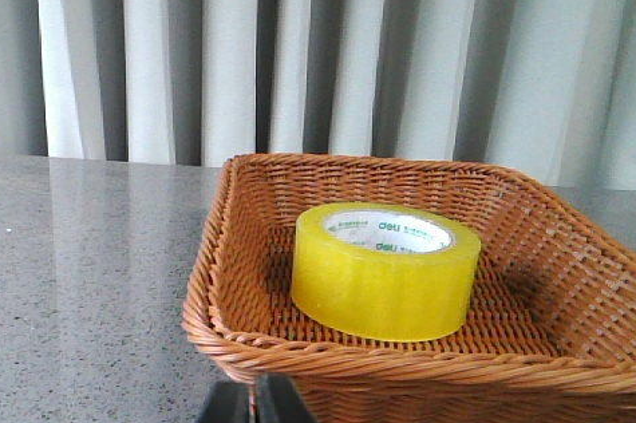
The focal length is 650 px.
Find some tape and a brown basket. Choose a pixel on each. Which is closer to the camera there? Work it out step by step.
Tape: at (384, 272), depth ≈ 35.5 cm
Brown basket: at (565, 372), depth ≈ 24.7 cm
Compare the depths: 24.7 < 35.5
Closer: brown basket
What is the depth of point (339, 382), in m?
0.252
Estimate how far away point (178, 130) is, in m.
0.774
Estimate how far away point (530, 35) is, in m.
0.706
